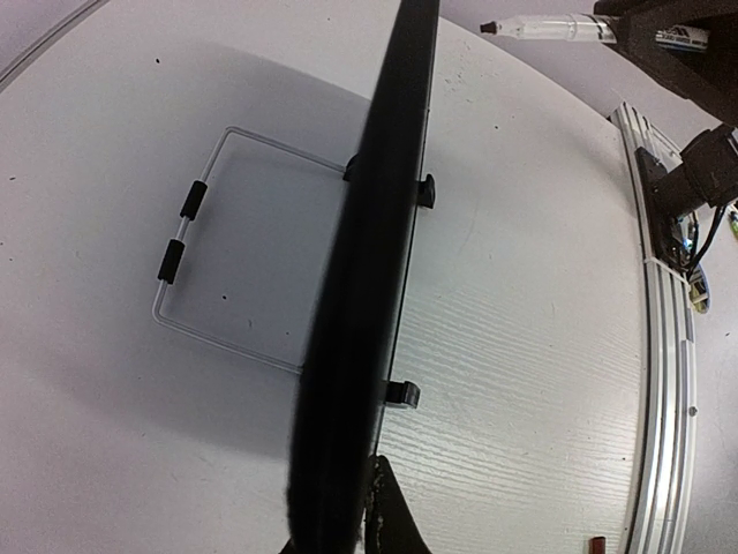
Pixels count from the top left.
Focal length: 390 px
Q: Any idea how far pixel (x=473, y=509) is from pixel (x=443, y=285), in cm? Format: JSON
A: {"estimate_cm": 16.5}
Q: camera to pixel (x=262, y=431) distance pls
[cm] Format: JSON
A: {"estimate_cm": 21.6}
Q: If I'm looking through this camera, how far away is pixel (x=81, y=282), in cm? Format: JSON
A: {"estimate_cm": 21.5}
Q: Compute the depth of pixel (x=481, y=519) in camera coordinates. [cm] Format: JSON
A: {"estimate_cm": 22.6}
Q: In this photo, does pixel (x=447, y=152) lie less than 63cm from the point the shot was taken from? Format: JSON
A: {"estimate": true}
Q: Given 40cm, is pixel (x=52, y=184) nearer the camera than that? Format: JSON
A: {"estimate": true}
